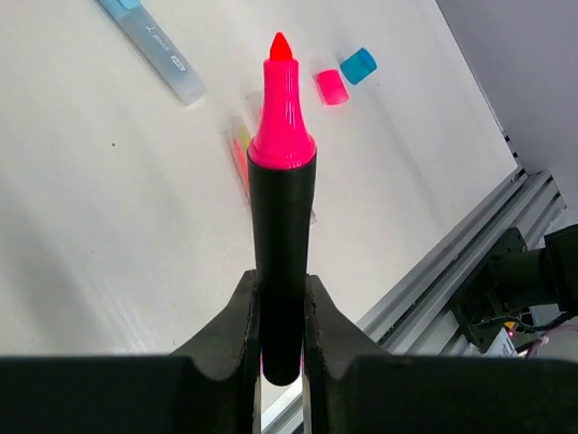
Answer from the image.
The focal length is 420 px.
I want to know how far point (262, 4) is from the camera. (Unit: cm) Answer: About 40.1 cm.
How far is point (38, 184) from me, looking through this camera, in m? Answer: About 0.243 m.
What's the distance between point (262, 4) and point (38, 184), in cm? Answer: About 26.9 cm.
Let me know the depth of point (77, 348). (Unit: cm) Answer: About 23.0 cm.
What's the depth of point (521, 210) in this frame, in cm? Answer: About 60.2 cm.
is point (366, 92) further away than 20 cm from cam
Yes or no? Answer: Yes.
